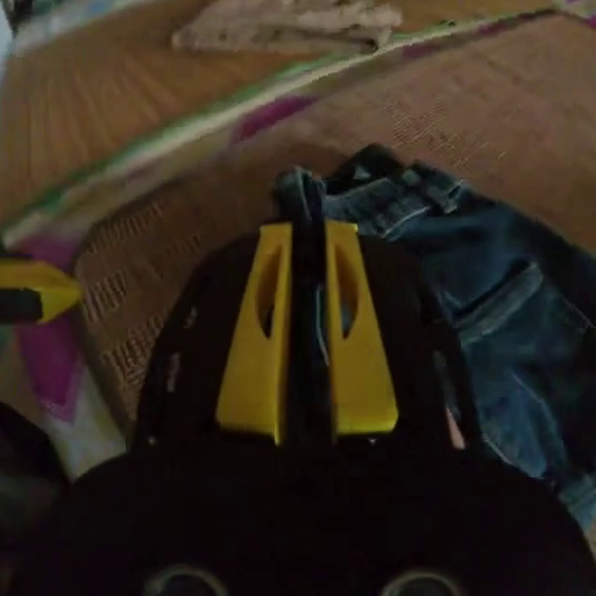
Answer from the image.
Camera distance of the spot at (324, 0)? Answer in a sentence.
The spot at (324, 0) sits about 503 mm away.
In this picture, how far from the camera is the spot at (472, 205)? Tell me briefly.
Somewhere near 293 mm.
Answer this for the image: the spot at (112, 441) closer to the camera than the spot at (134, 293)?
Yes.
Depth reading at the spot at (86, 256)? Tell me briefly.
Depth: 321 mm.
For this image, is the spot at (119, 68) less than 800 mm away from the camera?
Yes.
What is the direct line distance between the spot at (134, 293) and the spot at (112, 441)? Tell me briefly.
Straight line: 138 mm.
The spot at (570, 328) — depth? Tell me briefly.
Roughly 246 mm from the viewpoint.
